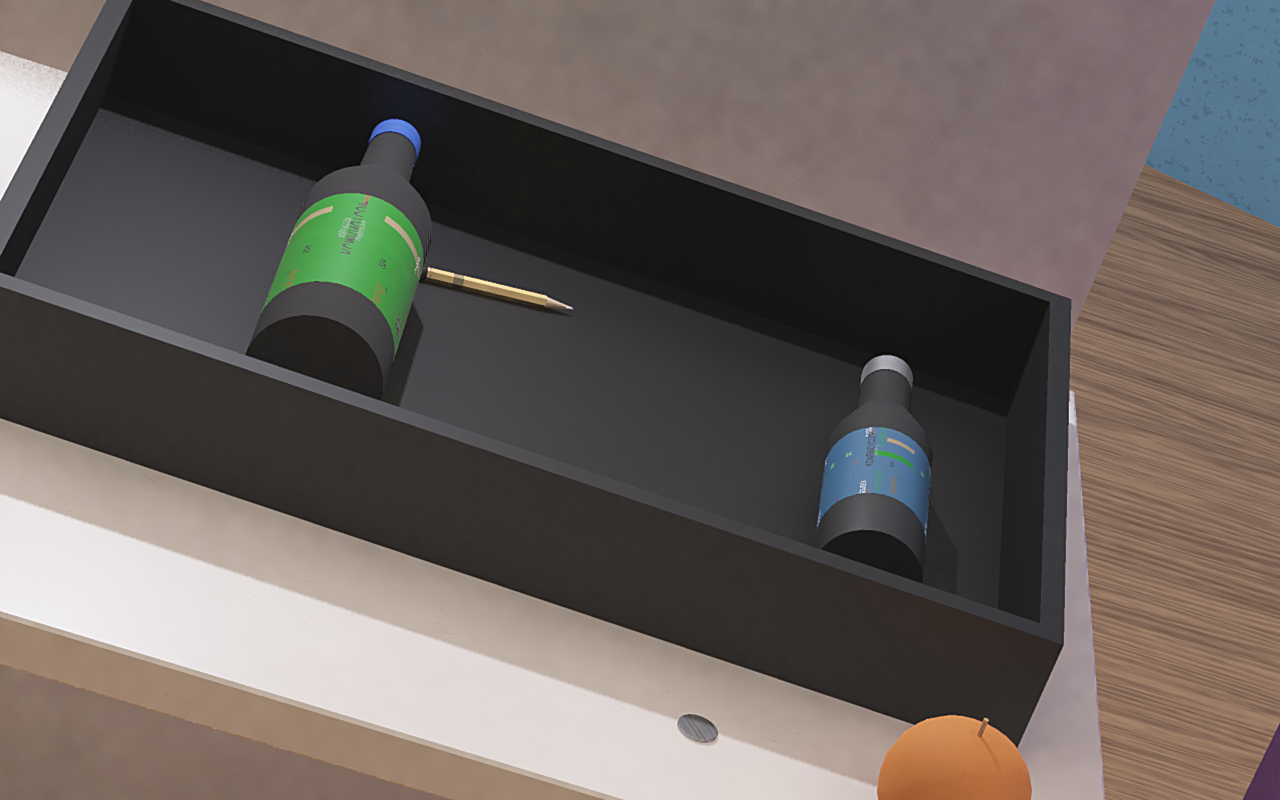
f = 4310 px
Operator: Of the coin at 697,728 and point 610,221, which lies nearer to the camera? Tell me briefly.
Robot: The nearer one is the coin at 697,728.
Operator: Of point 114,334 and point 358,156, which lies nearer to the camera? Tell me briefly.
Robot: The nearer one is point 114,334.
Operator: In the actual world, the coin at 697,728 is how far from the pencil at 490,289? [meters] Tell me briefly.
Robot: ~0.41 m
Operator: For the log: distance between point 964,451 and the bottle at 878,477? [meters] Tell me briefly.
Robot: Somewhere around 0.20 m.
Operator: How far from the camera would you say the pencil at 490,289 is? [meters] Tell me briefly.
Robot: Depth: 2.51 m.
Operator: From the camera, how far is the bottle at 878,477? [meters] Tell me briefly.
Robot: The bottle at 878,477 sits about 2.36 m away.
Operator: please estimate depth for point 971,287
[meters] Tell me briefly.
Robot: Close to 2.58 m.
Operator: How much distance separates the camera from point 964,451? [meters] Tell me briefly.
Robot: Looks like 2.54 m.
